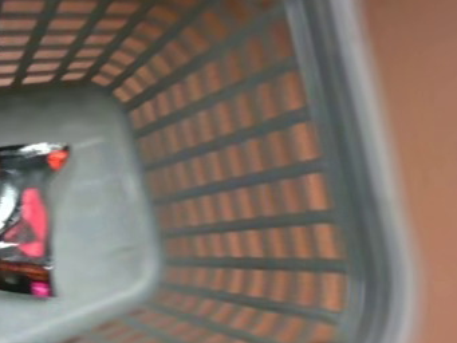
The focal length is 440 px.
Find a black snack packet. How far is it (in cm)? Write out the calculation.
Pixel: (11, 253)
Edges: (10, 291), (25, 145)
Size in pixels = √((25 - 10)² + (291 - 145)²) = 147 px
Real size ≈ 13.2 cm
Depth = focal length × real size / size in pixels = 440 × 13.2 / 147 = 39.5 cm
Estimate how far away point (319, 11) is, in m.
0.299
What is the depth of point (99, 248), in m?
0.431
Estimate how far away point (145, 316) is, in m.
0.390
